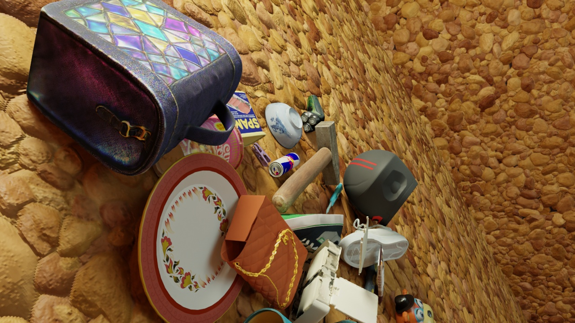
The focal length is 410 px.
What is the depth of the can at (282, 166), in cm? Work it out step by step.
Edge pixels: (269, 173), (299, 157)
True span across the view ~ 7.1 cm
Span in the image = sqrt((299 - 269)**2 + (173 - 157)**2) = 34 px
Distance = focal length * true span / span in the image = 410 * 7.1 / 34 = 85.6 cm
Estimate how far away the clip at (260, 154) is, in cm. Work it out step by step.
Edge pixels: (251, 145), (268, 165)
True span across the view ~ 5.3 cm
Span in the image = sqrt((268 - 251)**2 + (165 - 145)**2) = 26 px
Distance = focal length * true span / span in the image = 410 * 5.3 / 26 = 83.6 cm
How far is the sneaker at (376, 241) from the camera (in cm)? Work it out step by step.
Edge pixels: (338, 244), (409, 244)
True span across the view ~ 17.1 cm
Span in the image = 409 - 338 = 71 px
Distance = focal length * true span / span in the image = 410 * 17.1 / 71 = 98.7 cm
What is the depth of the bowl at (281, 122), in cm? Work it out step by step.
Edge pixels: (283, 103), (283, 147)
True span across the view ~ 10.1 cm
Span in the image = 147 - 103 = 44 px
Distance = focal length * true span / span in the image = 410 * 10.1 / 44 = 94.1 cm
